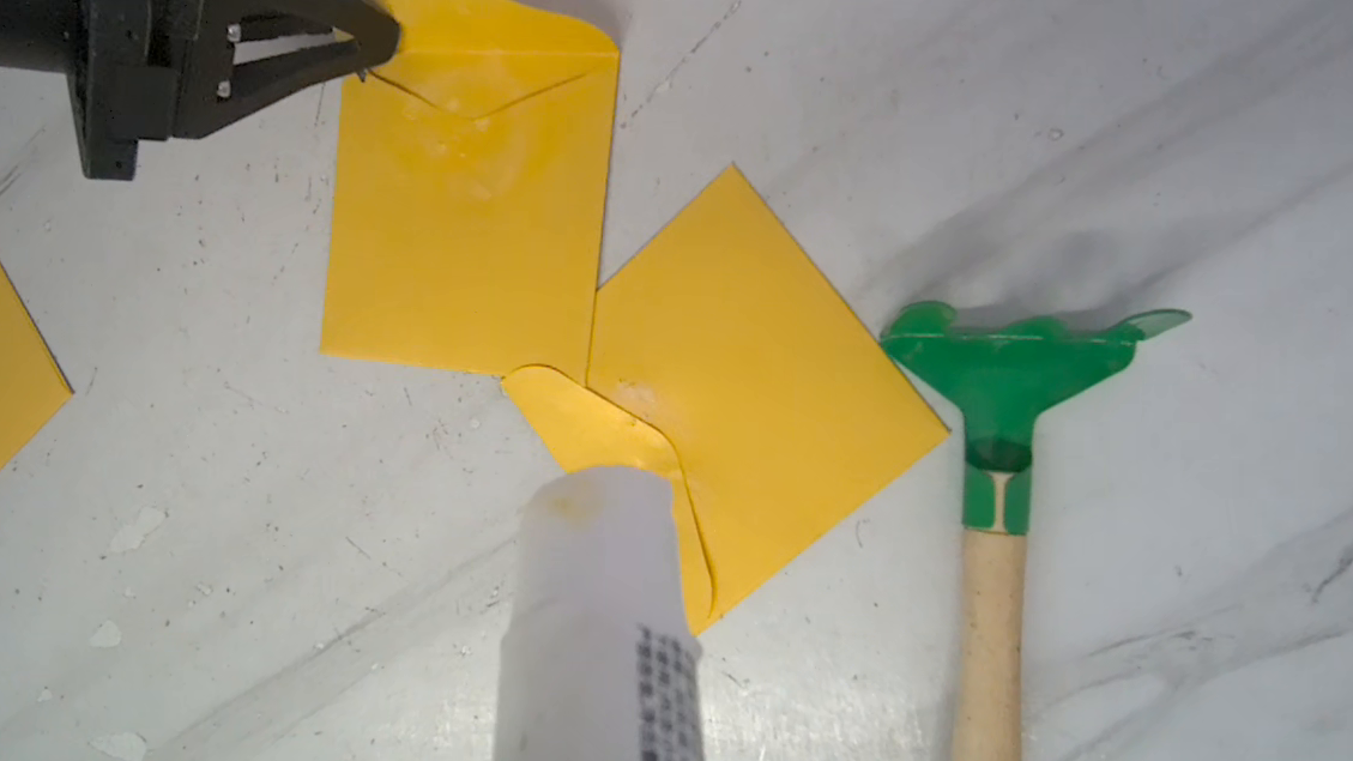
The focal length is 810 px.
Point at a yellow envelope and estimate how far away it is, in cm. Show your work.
Pixel: (762, 363)
Edges: (615, 276), (825, 534)
Apparent size = √((825 − 615)² + (534 − 276)²) = 333 px
Physical size ≈ 11.0 cm
Depth = focal length × physical size ÷ apparent size = 810 × 11.0 ÷ 333 = 26.8 cm
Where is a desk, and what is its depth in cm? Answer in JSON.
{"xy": [1321, 65], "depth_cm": 23.0}
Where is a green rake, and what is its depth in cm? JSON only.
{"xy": [997, 393], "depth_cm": 25.2}
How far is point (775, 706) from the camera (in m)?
0.280
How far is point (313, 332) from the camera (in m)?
0.321
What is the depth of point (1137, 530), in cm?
24.8
